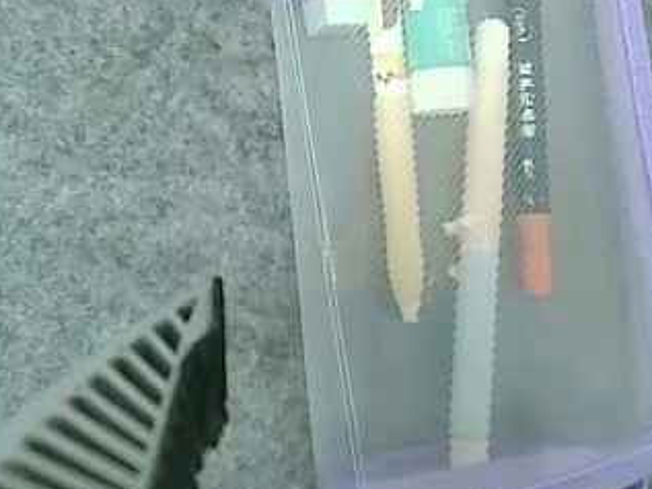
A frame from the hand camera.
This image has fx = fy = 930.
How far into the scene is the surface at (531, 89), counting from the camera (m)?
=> 0.296 m
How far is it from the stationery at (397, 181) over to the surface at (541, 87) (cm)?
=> 5.9 cm
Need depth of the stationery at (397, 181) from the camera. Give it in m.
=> 0.283 m
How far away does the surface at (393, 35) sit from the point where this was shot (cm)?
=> 28.1 cm
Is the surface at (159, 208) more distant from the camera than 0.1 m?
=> Yes
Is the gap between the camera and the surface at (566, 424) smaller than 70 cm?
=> Yes
